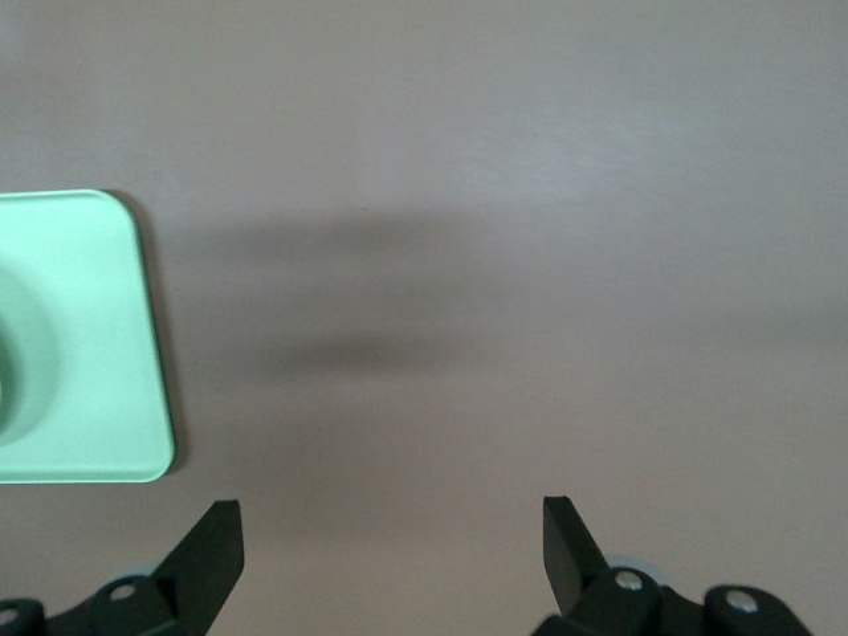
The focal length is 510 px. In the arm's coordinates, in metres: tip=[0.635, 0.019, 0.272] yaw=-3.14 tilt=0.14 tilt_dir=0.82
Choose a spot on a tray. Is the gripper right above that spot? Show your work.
Tray: pixel (80, 343)
Where the gripper would land: (443, 319)
Gap right in the picture ≈ -0.327 m
Gap up in the picture ≈ -0.024 m
Picture right, in the arm's axes = (cos(yaw), sin(yaw)) = (cos(-3.14), sin(-3.14)) = (-1.000, -0.002)
Picture up, in the arm's axes = (-sin(yaw), cos(yaw)) = (0.002, -1.000)
Move = gap right × picture right + gap up × picture up = -0.327 × (-1.000, -0.002) + (-0.024) × (0.002, -1.000) = (0.327, 0.025) m
Goal = tip + move = (0.635, 0.019) + (0.327, 0.025) = (0.962, 0.044) m
Distance to move = √(0.327² + 0.025²) = 0.328 m
Lined up (within 0.02 m)? 0.328 ≥ 0.02, so no
